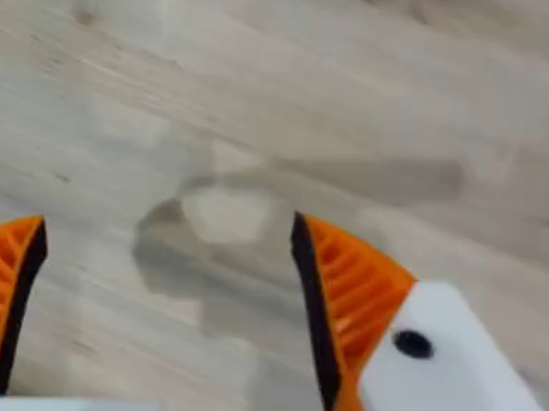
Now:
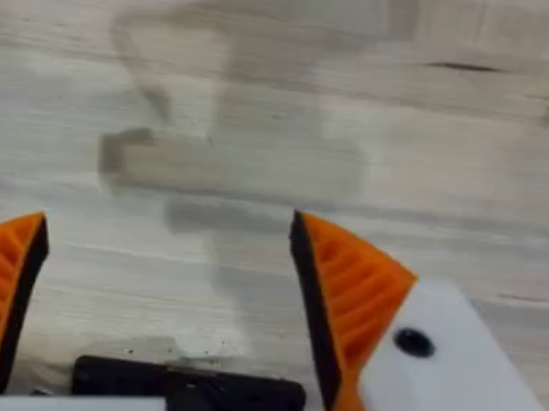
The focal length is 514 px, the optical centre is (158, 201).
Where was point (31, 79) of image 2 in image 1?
[158, 142]
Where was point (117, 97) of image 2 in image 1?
[231, 177]
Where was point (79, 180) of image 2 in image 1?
[174, 245]
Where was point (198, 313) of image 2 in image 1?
out of view
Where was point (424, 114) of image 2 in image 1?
[527, 267]
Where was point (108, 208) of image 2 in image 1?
[194, 279]
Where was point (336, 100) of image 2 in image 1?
[440, 231]
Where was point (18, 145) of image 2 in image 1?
[128, 198]
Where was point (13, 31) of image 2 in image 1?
[155, 98]
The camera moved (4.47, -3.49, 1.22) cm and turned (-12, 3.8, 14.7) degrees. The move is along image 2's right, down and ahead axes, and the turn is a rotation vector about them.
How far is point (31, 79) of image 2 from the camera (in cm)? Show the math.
Same point in image 1: (158, 142)
Lens distortion: small
Without the rotation = (158, 142) rotated by (12, -3.8, -14.7) degrees = (93, 36)
Shift in x = 93 - 31 = 62 px
Pixels from centre = 93 - 158 = -65 px
Depth = (focal length * move right - pixels from centre * move ahead) / shift = (514 * 4.47 - (-65) * 1.22) / 62 = (2297.58 - (-79.3)) / 62 = 2376.88 / 62 = 38.3 cm
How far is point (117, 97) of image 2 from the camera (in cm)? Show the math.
Same point in image 1: (231, 177)
Lens distortion: small
Without the rotation = (231, 177) rotated by (12, -3.8, -14.7) degrees = (176, 54)
Shift in x = 176 - 117 = 59 px
Pixels from centre = 176 - 158 = 18 px
Depth = (focal length * move right - pixels from centre * move ahead) / shift = (514 * 4.47 - 18 * 1.22) / 59 = (2297.58 - 21.96) / 59 = 2275.62 / 59 = 38.6 cm
